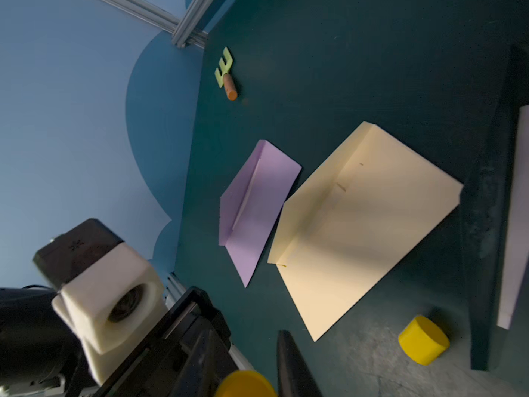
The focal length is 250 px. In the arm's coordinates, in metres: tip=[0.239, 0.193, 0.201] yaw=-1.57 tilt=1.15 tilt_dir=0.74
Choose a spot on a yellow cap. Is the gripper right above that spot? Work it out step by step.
Yellow cap: at (423, 339)
Going straight down, the gripper lands at: (455, 314)
Offset right in the image ≈ -0.016 m
Offset up in the image ≈ -0.017 m
Image right, in the arm's axes = (cos(yaw), sin(yaw)) = (cos(-1.57), sin(-1.57)) = (0.001, -1.000)
Image up, in the arm's axes = (-sin(yaw), cos(yaw)) = (1.000, 0.001)
Move = offset right × image right + offset up × image up = -0.016 × (0.001, -1.000) + (-0.017) × (1.000, 0.001) = (-0.017, 0.016) m
Goal = tip + move = (0.239, 0.193) + (-0.017, 0.016) = (0.222, 0.209) m
Length of the move = √((-0.017)² + 0.016²) = 0.023 m
Lined up (within 0.02 m)? 0.023 ≥ 0.02, so no
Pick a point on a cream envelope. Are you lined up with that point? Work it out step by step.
Cream envelope: at (376, 196)
Going straight down, the gripper lands at: (455, 314)
Offset right in the image ≈ -0.046 m
Offset up in the image ≈ 0.103 m
Image right, in the arm's axes = (cos(yaw), sin(yaw)) = (cos(-1.57), sin(-1.57)) = (0.001, -1.000)
Image up, in the arm's axes = (-sin(yaw), cos(yaw)) = (1.000, 0.001)
Move = offset right × image right + offset up × image up = -0.046 × (0.001, -1.000) + 0.103 × (1.000, 0.001) = (0.103, 0.046) m
Goal = tip + move = (0.239, 0.193) + (0.103, 0.046) = (0.342, 0.239) m
Length of the move = √(0.103² + 0.046²) = 0.113 m
Lined up (within 0.02 m)? 0.113 ≥ 0.02, so no
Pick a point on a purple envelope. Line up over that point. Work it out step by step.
Purple envelope: at (254, 196)
Going straight down, the gripper lands at: (455, 314)
Offset right in the image ≈ -0.257 m
Offset up in the image ≈ 0.158 m
Image right, in the arm's axes = (cos(yaw), sin(yaw)) = (cos(-1.57), sin(-1.57)) = (0.001, -1.000)
Image up, in the arm's axes = (-sin(yaw), cos(yaw)) = (1.000, 0.001)
Move = offset right × image right + offset up × image up = -0.257 × (0.001, -1.000) + 0.158 × (1.000, 0.001) = (0.158, 0.257) m
Goal = tip + move = (0.239, 0.193) + (0.158, 0.257) = (0.397, 0.450) m
Length of the move = √(0.158² + 0.257²) = 0.302 m
Lined up already (within 0.02 m)? 0.302 ≥ 0.02, so no
